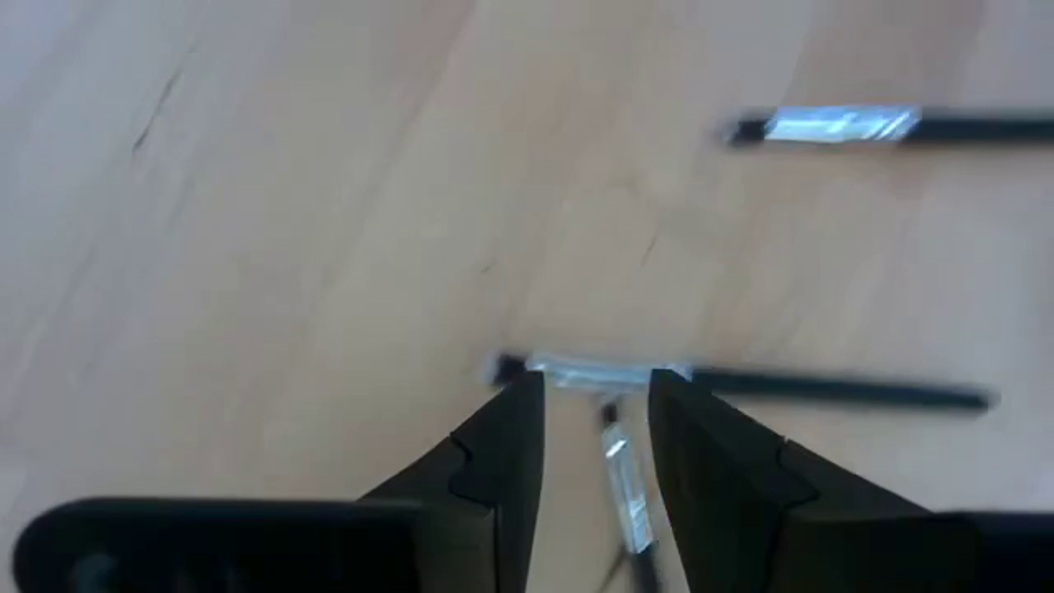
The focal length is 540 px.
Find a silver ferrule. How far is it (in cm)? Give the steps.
Pixel: (832, 124)
Edge pixels: (766, 124), (914, 124)
Size in pixels = 914 - 766 = 148 px
Actual size: about 4.2 cm
Distance from the camera = focal length * actual size / size in pixels = 540 * 4.2 / 148 = 15.3 cm
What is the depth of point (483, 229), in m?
0.14
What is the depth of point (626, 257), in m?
0.14
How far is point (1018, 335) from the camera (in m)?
0.14
